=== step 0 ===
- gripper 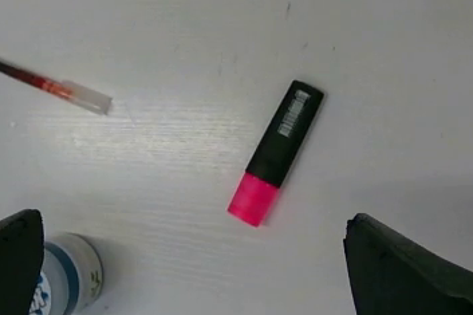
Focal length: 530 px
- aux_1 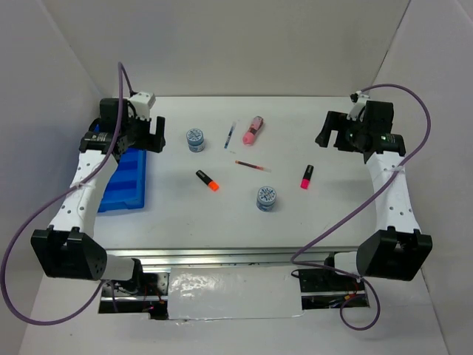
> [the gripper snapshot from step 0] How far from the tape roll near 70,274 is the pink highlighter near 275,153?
~6.6 in
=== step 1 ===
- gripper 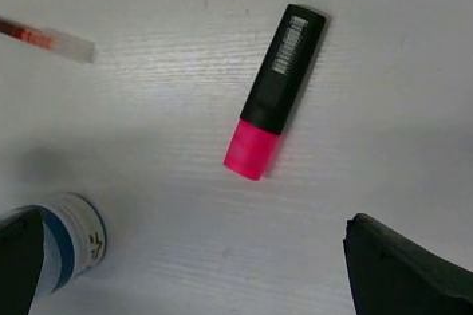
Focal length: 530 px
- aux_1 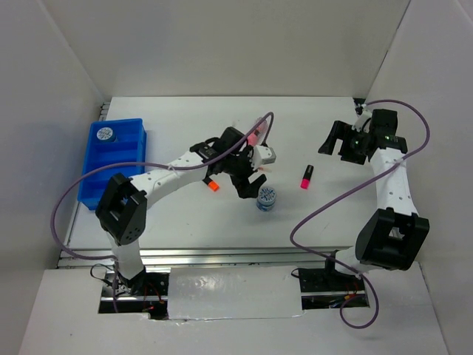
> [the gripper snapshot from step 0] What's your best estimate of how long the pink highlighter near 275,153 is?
4.1 in, roughly.
